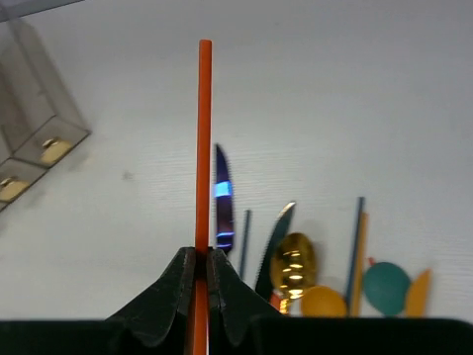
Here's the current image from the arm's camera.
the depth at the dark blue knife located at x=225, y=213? I'd say 412 mm.
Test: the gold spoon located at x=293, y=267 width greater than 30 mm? yes
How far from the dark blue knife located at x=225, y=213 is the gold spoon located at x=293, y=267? Best guess: 95 mm.
